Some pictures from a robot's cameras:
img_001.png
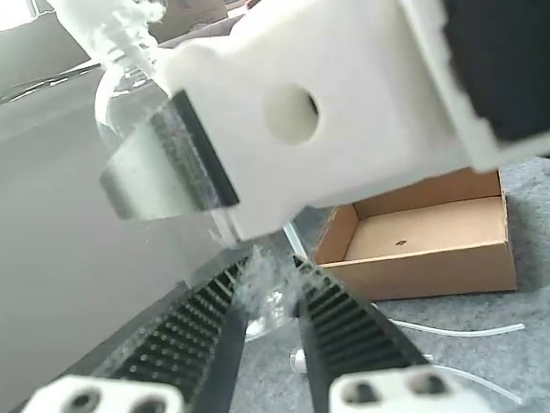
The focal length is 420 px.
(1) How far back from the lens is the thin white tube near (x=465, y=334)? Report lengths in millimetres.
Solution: Around 285 mm.
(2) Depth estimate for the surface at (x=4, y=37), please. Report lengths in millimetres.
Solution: Around 378 mm.
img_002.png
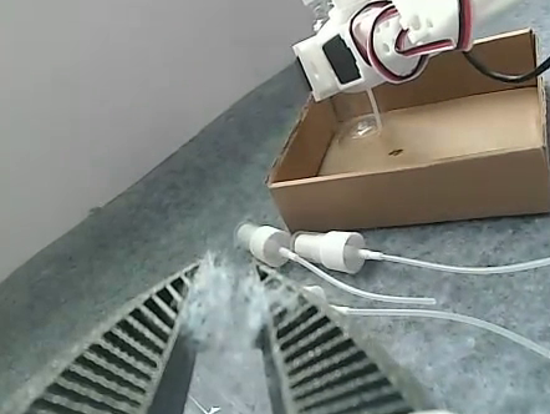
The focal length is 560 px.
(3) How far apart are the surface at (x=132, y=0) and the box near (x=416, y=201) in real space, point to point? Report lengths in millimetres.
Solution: Around 332 mm.
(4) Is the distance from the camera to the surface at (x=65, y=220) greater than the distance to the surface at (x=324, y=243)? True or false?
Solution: True.
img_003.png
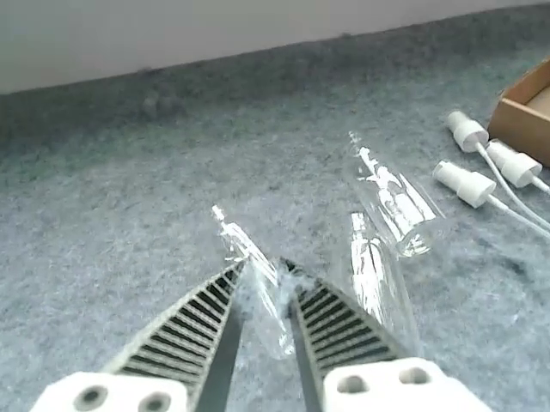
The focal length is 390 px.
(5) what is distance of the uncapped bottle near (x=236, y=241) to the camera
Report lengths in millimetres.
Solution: Around 289 mm.
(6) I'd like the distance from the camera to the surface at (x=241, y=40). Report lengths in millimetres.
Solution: Around 468 mm.
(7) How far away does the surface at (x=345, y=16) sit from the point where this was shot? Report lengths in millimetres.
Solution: Around 474 mm.
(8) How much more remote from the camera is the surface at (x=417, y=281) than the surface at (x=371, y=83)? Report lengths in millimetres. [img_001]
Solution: Around 256 mm.
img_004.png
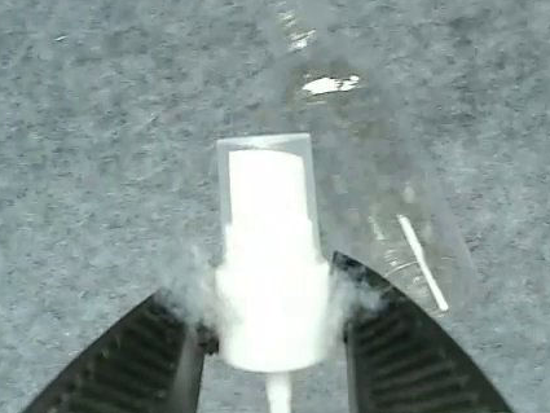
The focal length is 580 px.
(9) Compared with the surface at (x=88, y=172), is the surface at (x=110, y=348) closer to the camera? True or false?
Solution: True.
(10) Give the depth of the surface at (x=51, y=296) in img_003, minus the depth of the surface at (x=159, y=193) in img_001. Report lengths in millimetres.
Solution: 175 mm.
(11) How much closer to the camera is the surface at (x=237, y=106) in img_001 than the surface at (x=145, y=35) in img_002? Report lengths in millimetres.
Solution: 443 mm.
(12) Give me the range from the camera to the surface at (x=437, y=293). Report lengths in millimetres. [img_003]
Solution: Around 251 mm.
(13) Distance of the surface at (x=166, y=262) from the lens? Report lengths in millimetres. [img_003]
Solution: Around 282 mm.
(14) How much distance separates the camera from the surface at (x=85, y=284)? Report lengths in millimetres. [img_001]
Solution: Around 471 mm.
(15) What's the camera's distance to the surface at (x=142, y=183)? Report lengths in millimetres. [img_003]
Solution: Around 337 mm.
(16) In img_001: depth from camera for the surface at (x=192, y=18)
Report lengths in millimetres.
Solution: Around 499 mm.
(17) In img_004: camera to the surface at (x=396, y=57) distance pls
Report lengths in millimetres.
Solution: Around 203 mm.
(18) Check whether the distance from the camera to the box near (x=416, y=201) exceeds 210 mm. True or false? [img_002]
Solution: True.
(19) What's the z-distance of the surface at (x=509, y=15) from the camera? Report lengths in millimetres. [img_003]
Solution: Around 485 mm.
